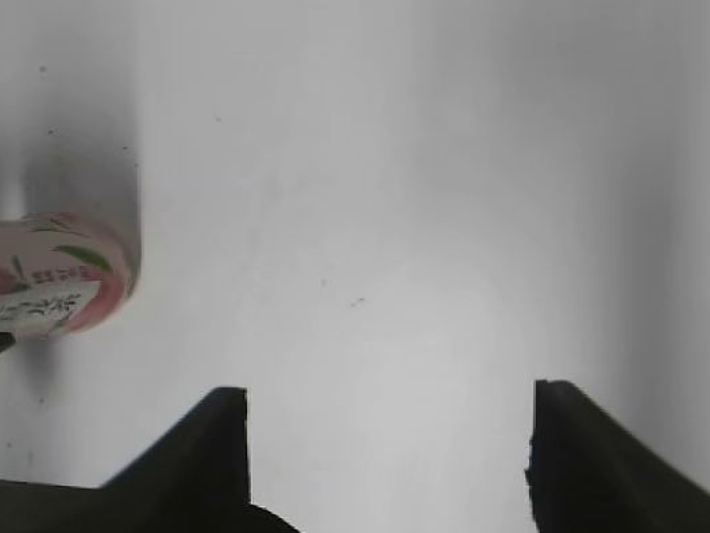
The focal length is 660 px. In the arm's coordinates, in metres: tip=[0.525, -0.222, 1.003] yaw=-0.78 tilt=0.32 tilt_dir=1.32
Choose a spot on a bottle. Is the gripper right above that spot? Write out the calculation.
Bottle: at (45, 275)
Going straight down, the gripper lands at: (455, 282)
Error right in the image ≈ -0.175 m
Error up in the image ≈ 0.010 m
Image right, in the arm's axes = (cos(yaw), sin(yaw)) = (cos(-0.78), sin(-0.78)) = (0.711, -0.703)
Image up, in the arm's axes = (-sin(yaw), cos(yaw)) = (0.703, 0.711)
Move = error right × image right + error up × image up = -0.175 × (0.711, -0.703) + 0.010 × (0.703, 0.711) = (-0.117, 0.130) m
New position = tip + move = (0.525, -0.222) + (-0.117, 0.130) = (0.408, -0.092) m
Distance to move = √((-0.117)² + 0.130²) = 0.175 m
Lined up (within 0.02 m)? 0.175 ≥ 0.02, so no
